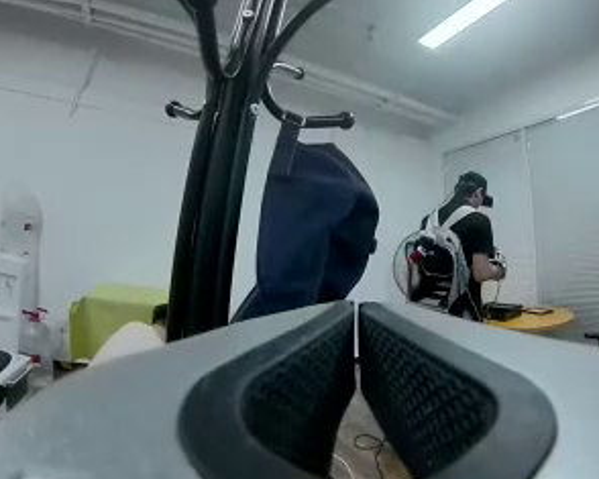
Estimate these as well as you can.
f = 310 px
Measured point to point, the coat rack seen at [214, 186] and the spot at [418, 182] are 3.68 m apart.
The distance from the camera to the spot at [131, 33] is 2.16 m.
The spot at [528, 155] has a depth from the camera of 2.37 m.
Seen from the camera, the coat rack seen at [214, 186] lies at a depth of 0.28 m.
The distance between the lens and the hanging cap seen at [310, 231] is 0.27 m.
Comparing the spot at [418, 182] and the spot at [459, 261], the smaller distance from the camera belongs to the spot at [459, 261].
